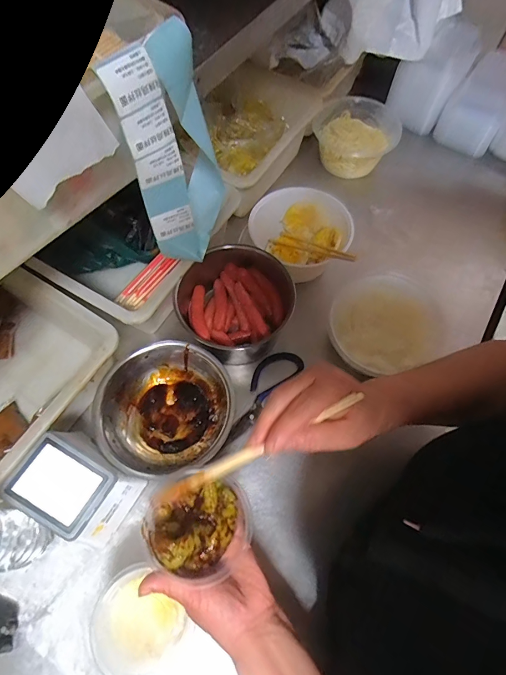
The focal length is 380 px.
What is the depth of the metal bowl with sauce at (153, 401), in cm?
53.4
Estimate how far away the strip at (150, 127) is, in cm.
34.3
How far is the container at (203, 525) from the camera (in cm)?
37.9
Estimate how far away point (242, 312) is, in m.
0.54
